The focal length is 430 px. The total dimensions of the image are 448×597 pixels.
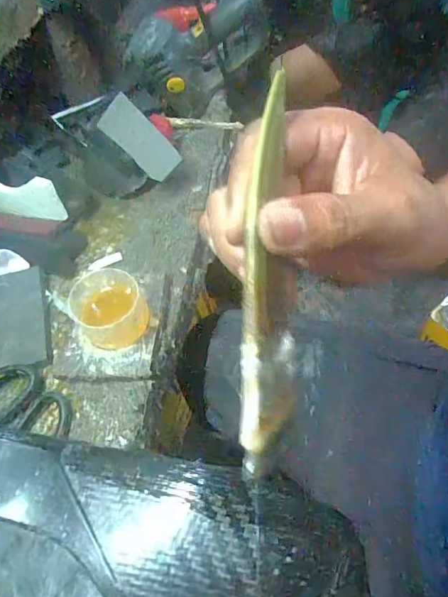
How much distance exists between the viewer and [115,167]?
0.56 meters

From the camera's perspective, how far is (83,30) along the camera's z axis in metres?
0.61

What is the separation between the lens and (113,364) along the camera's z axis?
17.26 inches

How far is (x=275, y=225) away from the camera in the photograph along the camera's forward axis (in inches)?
5.54

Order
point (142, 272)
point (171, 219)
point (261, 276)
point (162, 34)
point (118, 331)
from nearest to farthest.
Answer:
point (261, 276)
point (118, 331)
point (142, 272)
point (171, 219)
point (162, 34)

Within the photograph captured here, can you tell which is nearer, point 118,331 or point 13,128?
point 118,331

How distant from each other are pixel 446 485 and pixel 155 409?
27.2 cm

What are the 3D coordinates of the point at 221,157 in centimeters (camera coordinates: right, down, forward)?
(-0.2, -20.1, 59.4)

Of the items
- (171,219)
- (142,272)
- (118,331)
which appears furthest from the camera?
(171,219)

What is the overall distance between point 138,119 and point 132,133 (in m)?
0.02

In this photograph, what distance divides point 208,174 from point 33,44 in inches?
12.45

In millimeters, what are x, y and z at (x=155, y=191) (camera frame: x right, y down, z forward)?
(-89, -143, 563)

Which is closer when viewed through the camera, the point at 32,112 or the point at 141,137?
the point at 141,137

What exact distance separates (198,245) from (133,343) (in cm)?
14.4

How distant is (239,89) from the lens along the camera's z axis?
27.15 inches

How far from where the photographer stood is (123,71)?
25.92 inches

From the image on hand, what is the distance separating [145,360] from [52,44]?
497 millimetres

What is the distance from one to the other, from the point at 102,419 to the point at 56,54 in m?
0.53

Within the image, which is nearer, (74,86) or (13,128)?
(13,128)

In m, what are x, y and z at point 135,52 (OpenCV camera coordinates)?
(-0.132, -0.370, 0.634)

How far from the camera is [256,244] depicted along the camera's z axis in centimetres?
14.3

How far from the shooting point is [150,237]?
21.19 inches

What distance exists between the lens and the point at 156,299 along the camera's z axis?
469 mm
